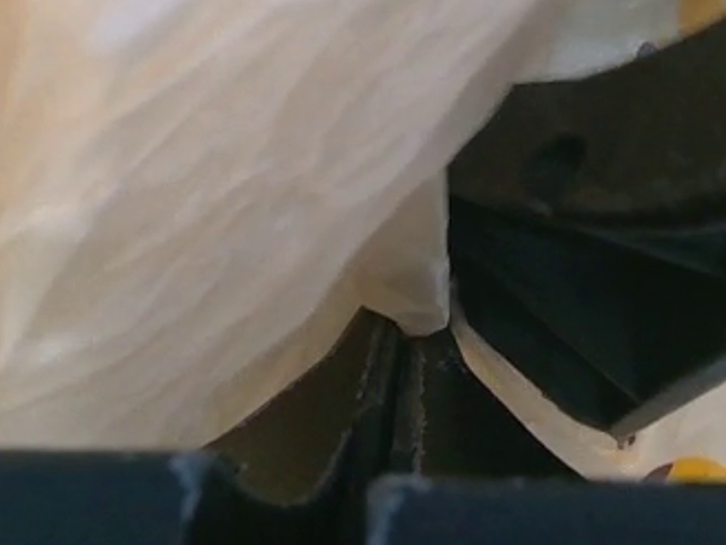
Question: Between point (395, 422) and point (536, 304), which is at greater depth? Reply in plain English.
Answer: Probably point (536, 304).

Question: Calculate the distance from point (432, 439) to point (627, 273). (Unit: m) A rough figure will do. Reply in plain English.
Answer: Looks like 0.04 metres.

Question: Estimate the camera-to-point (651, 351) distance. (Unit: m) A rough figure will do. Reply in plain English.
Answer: I'd estimate 0.11 metres.

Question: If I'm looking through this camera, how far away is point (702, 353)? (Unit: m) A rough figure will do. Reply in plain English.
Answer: Around 0.09 metres.

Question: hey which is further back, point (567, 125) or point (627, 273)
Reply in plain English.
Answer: Point (627, 273) is further away.

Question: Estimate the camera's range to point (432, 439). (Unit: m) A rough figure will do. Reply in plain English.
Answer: I'd estimate 0.09 metres.

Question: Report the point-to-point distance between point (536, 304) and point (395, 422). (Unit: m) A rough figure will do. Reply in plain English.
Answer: roughly 0.04 metres

